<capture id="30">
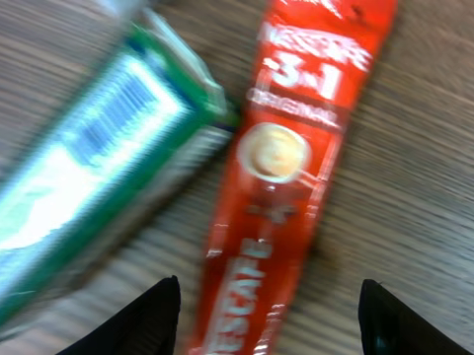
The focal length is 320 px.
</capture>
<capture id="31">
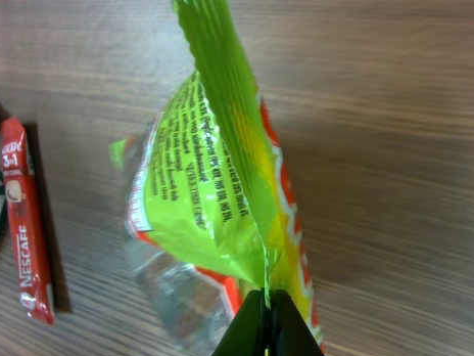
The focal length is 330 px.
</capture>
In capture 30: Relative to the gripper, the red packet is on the right.
